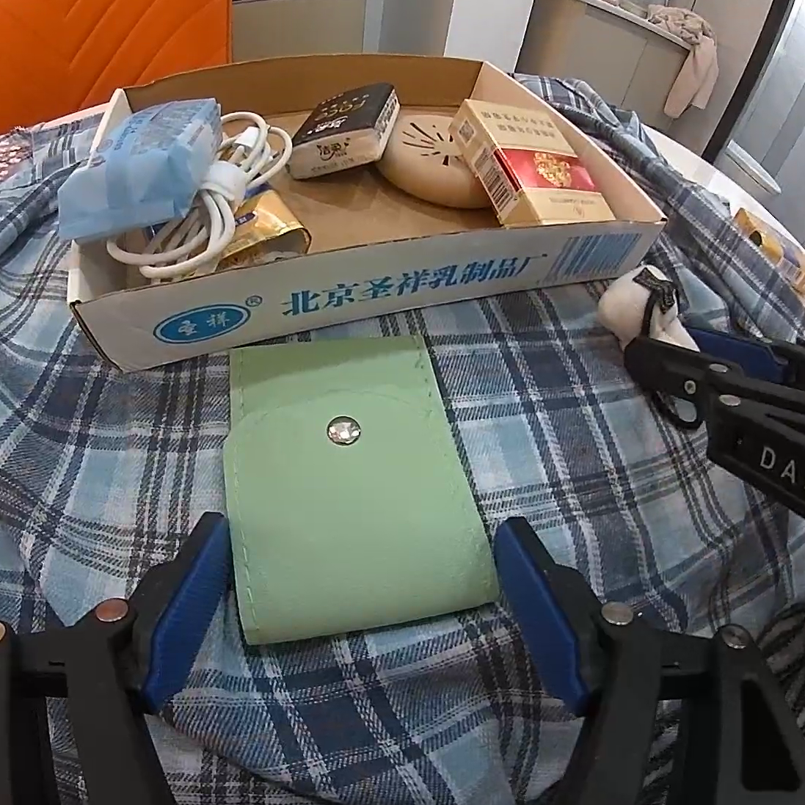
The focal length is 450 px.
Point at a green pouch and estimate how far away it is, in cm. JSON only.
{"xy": [348, 494], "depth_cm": 12.4}
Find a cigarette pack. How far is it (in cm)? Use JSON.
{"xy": [532, 164], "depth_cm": 16.9}
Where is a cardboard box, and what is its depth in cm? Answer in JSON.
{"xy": [363, 296], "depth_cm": 14.9}
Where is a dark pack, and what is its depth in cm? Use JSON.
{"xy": [345, 130], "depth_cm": 17.6}
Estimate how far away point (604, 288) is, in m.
0.19
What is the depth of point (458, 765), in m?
0.09
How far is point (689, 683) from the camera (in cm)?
5.4
